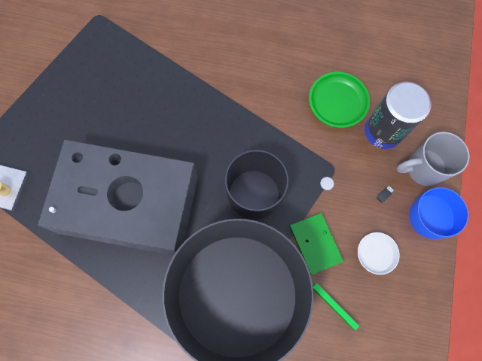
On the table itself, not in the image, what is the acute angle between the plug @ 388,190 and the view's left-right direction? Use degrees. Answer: 44
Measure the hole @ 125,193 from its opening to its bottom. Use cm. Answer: 3.5
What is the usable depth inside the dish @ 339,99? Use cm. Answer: 1.2
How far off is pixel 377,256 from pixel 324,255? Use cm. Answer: 8.8
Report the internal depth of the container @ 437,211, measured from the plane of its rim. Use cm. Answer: 3.9
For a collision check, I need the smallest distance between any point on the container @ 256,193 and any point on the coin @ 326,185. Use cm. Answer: 6.9
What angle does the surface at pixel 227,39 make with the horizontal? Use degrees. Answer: 0
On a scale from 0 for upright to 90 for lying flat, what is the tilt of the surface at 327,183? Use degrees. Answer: 90
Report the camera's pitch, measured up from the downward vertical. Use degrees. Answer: 16
